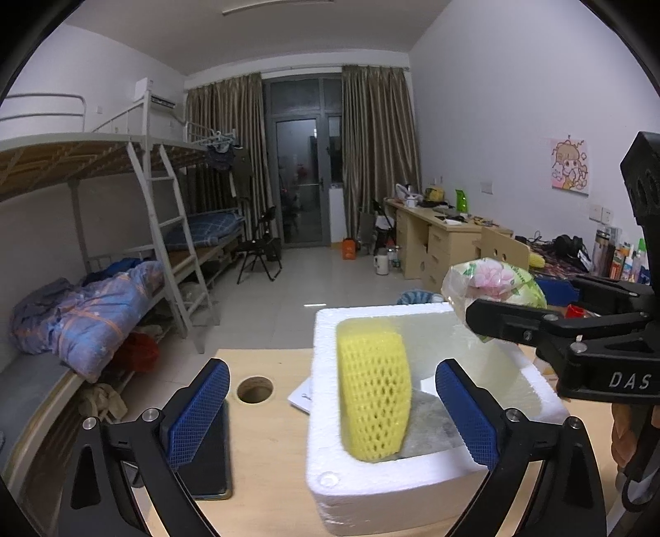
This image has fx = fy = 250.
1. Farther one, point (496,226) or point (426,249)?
Probably point (426,249).
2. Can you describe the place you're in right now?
I'm in a room that looks like a dormitory, with metal-framed bunk beds and rumpled bedding on the left and cluttered desks along the right wall. A glass door with curtains on either side is at the far end. Right in front of me is a light wooden table with an open white box on it.
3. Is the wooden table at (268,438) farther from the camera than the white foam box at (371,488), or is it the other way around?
The wooden table is more distant.
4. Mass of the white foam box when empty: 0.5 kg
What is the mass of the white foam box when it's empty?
The empty white foam box has a mass of 0.5 kg.
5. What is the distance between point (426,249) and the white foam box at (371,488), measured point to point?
Just about 2.52 m.
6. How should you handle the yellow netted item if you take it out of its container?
Grip it gently around its sides and lift it straight up, so the soft netting isn't crushed or torn.
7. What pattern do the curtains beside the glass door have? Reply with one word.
Striped
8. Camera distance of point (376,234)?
3.03 m from the camera.
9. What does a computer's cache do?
A cache keeps frequently used data close at hand so the computer can get it faster.
